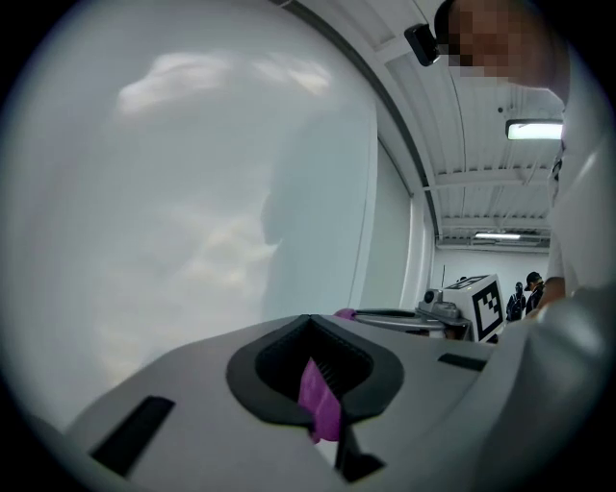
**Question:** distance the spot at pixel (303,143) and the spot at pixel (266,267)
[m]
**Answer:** 0.390 m.

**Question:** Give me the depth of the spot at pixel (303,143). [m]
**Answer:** 0.402 m.

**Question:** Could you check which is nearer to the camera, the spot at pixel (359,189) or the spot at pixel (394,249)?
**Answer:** The spot at pixel (359,189).

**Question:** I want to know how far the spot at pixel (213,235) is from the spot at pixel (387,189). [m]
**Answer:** 1.567 m.

